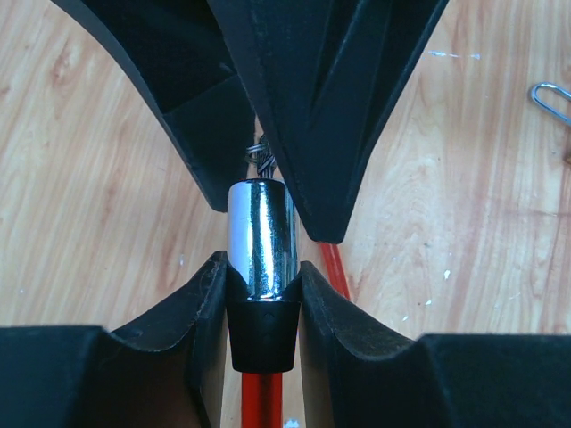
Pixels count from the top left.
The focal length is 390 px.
Q: distance the point at (162, 333) and the point at (351, 54)
Measure in millimeters. Answer in a sentence.
A: The vector from the point at (162, 333) to the point at (351, 54) has a length of 79 mm.
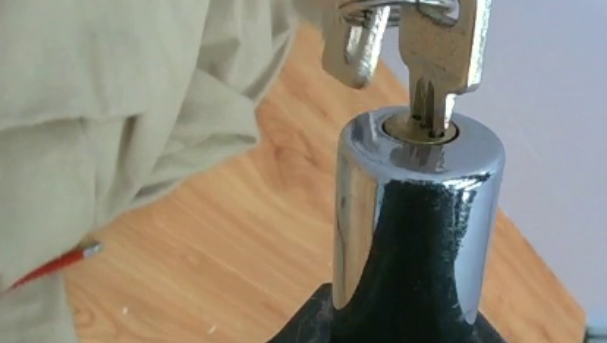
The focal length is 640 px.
Q: distance the point at (568, 274) and the point at (522, 342)
Measure in millimeters. Answer in a sentence.
A: The vector from the point at (568, 274) to the point at (522, 342) has a length of 148 mm.
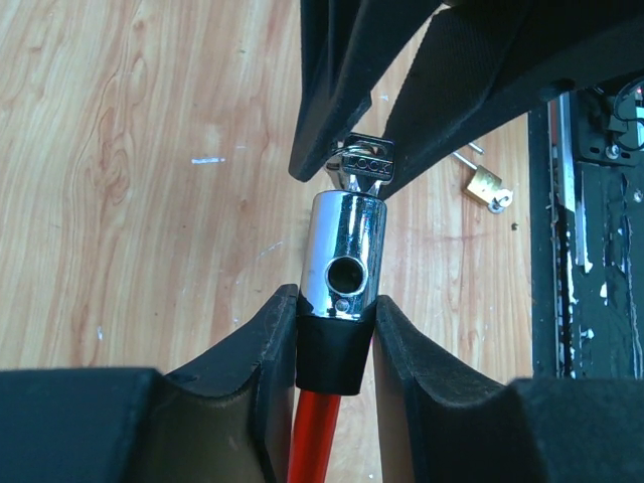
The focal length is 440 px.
Q: distance the point at (124, 208) and the point at (40, 323)
Measure in millimeters. Answer in a sentence.
A: The vector from the point at (124, 208) to the point at (40, 323) has a length of 102 mm.
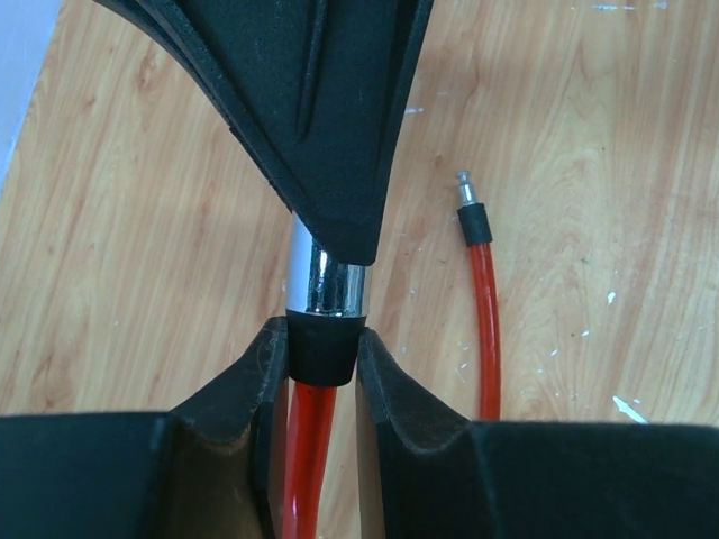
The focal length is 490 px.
Q: distance the point at (292, 299) and the point at (448, 307)
Measure in millimeters. Answer in a sentence.
A: The vector from the point at (292, 299) to the point at (448, 307) has a length of 207 mm.
